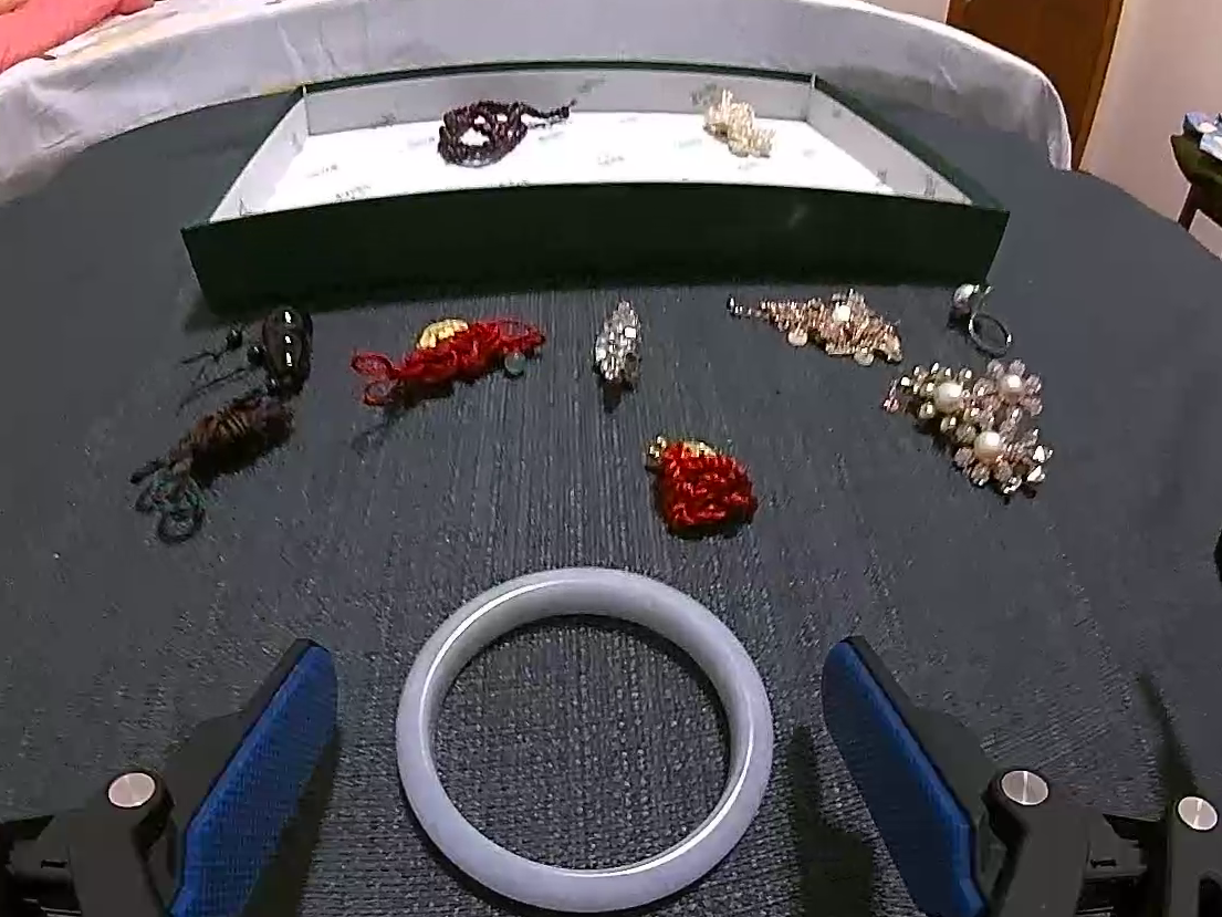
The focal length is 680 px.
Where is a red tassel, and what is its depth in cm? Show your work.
Pixel: (700, 485)
Edge pixels: (656, 490), (747, 473)
Span in the image = sqrt((747 - 656)**2 + (490 - 473)**2) = 93 px
Physical span ~ 2.2 cm
Depth = focal length * physical span / span in the image = 680 * 2.2 / 93 = 16.1 cm
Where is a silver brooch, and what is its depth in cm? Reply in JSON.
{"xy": [982, 415], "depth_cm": 17.6}
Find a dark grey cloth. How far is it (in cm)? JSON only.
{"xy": [24, 594], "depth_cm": 13.3}
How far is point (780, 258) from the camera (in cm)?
24.4
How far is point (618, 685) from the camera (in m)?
0.131
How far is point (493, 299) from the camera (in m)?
0.226
